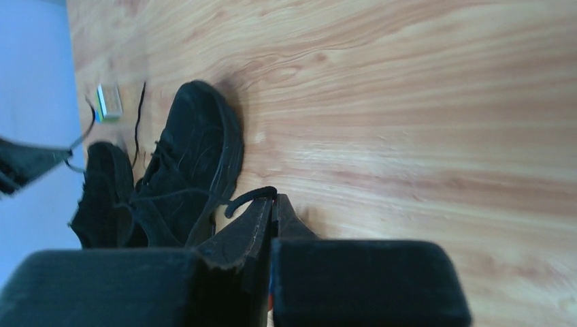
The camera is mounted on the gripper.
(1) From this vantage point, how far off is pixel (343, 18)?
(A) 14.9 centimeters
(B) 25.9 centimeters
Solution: B
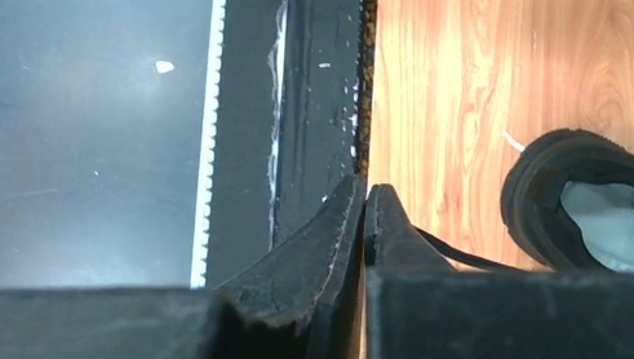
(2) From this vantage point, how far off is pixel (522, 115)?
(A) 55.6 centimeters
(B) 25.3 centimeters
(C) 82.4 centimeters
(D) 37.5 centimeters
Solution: D
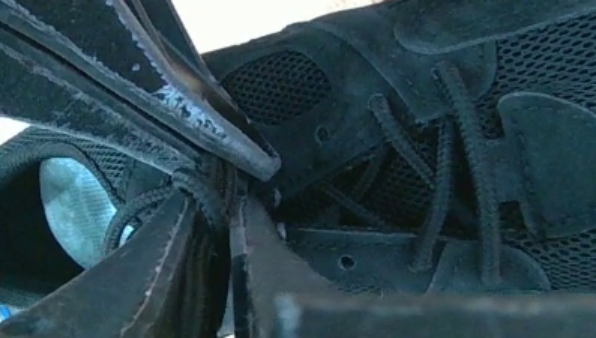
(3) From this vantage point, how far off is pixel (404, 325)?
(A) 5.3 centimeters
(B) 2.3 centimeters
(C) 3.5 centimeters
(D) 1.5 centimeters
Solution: C
